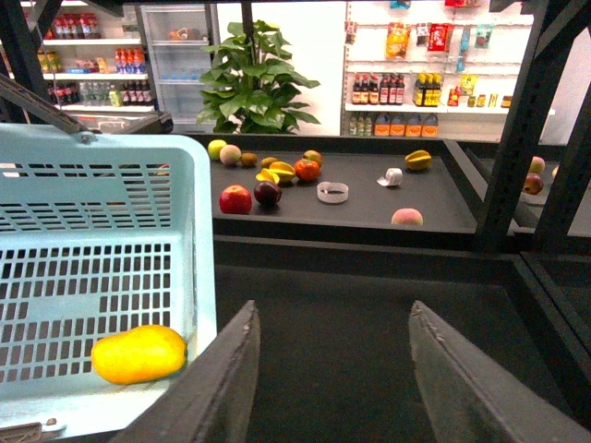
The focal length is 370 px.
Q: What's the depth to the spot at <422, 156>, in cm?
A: 129.7 centimeters
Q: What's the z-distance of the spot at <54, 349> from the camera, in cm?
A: 47.3 centimeters
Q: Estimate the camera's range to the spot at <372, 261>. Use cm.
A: 79.4 centimeters
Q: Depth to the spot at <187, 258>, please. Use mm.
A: 486 millimeters
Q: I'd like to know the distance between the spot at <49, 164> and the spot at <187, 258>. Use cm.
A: 19.3 centimeters
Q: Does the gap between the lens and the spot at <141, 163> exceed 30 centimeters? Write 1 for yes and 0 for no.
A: 1
